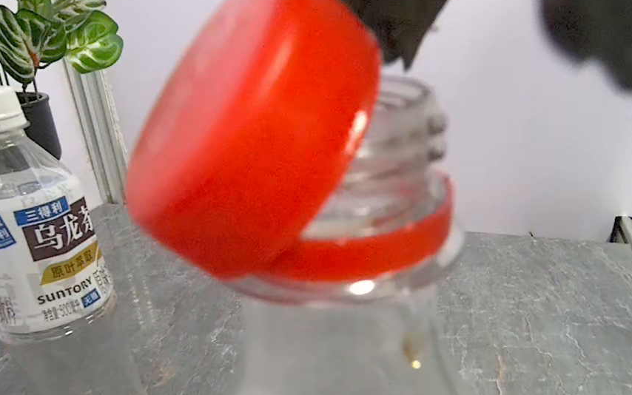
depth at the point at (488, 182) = 64.0 cm
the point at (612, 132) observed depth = 58.2 cm
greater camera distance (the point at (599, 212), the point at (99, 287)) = The point at (599, 212)
